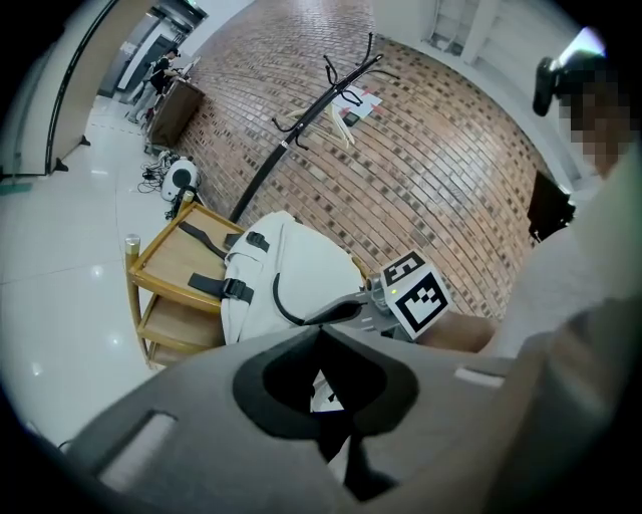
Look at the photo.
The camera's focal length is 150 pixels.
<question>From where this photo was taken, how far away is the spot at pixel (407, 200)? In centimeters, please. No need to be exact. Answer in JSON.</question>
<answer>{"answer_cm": 77}</answer>
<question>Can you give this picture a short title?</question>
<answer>Bag by the Coat Rack</answer>
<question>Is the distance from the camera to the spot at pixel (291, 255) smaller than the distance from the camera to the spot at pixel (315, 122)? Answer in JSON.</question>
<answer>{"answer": true}</answer>
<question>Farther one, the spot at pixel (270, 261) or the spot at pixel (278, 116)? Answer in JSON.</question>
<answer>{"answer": "spot at pixel (278, 116)"}</answer>
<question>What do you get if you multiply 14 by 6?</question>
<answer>84</answer>
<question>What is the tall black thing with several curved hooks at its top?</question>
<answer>A coat rack</answer>
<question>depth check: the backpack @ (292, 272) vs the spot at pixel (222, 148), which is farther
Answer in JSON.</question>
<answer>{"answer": "spot at pixel (222, 148)"}</answer>
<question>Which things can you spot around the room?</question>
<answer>Coat rack, white bag, wooden furniture, brick wall, cables, people, black-and-white markers</answer>
